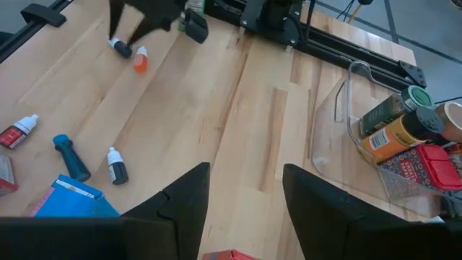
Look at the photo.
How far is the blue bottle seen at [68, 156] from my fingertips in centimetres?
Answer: 26.5 cm.
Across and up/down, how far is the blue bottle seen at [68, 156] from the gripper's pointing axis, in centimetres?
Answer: 20.4 cm left, 7.1 cm down.
